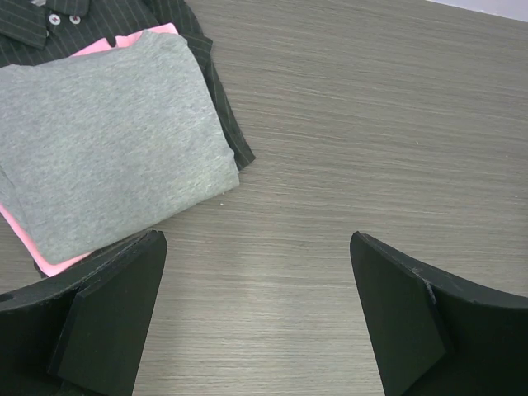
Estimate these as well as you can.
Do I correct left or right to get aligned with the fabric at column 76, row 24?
left
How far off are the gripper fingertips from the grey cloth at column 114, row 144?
26.5 centimetres
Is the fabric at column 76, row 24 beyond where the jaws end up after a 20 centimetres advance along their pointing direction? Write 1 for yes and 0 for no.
1
